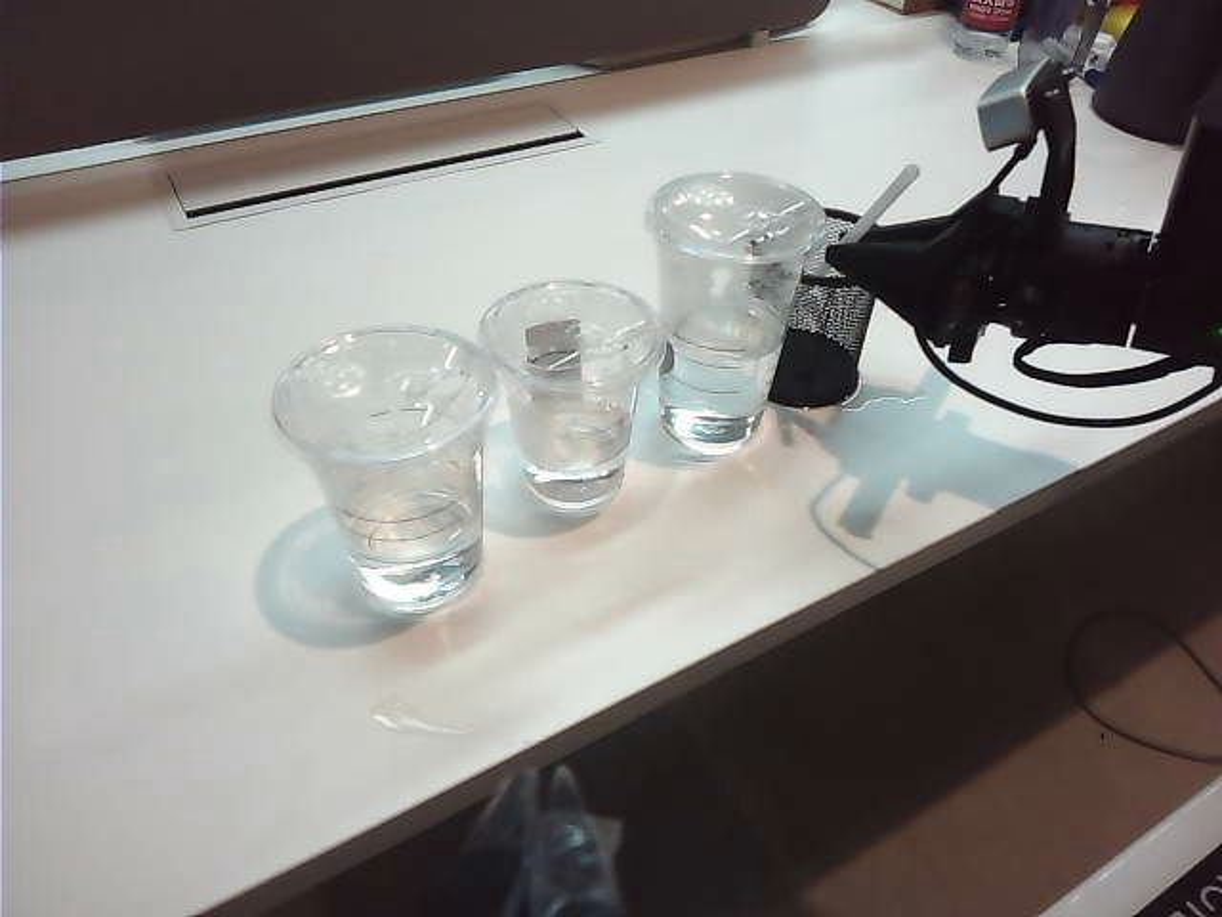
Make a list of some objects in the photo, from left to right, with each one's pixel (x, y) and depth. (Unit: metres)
1. clear plastic cup: [390, 423]; 0.368 m
2. clear plastic cup: [571, 358]; 0.436 m
3. clear plastic cup: [732, 247]; 0.438 m
4. black mesh pen holder: [829, 321]; 0.537 m
5. black cylindrical object: [1169, 52]; 0.856 m

